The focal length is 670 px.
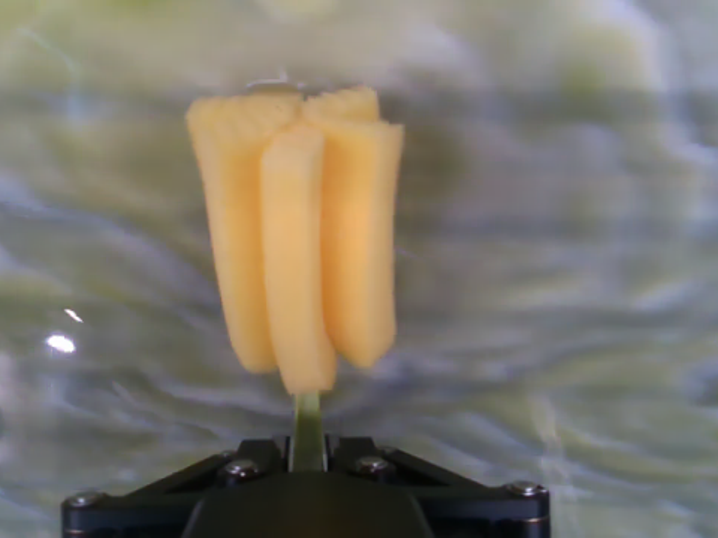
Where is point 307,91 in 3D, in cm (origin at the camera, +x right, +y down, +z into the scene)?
(-1.3, -4.5, 17.2)

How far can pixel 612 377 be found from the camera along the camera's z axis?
25.2cm

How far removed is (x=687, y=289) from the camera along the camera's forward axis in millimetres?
222

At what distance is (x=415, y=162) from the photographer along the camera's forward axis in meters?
0.187

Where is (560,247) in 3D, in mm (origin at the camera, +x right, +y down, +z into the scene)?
(61, -7, 209)

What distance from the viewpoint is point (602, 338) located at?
0.778 feet

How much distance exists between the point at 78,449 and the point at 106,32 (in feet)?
0.627

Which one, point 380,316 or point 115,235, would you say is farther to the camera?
point 115,235

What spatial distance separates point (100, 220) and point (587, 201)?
5.62 inches

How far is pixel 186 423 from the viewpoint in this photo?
0.271 m

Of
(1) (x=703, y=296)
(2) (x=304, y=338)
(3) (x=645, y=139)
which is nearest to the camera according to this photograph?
(2) (x=304, y=338)

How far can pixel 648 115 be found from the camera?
0.586 feet

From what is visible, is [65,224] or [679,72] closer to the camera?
[679,72]

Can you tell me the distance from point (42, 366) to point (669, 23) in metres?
0.228

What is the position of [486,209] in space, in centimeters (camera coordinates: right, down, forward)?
(3.7, -1.7, 19.9)

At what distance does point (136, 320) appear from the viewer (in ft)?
0.754

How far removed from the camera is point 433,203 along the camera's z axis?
0.647ft

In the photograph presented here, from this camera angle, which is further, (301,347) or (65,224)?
(65,224)

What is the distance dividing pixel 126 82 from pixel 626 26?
0.400ft

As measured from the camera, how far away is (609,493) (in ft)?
1.004

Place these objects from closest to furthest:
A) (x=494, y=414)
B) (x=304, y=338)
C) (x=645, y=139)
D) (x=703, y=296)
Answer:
1. (x=304, y=338)
2. (x=645, y=139)
3. (x=703, y=296)
4. (x=494, y=414)

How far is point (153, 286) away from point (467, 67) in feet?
0.394

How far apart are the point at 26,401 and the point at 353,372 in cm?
13.0
